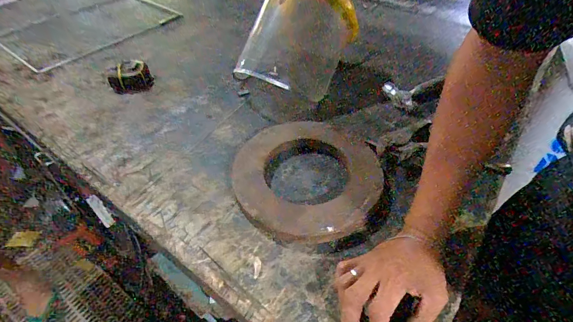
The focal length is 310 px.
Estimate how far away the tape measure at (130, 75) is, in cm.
70.4
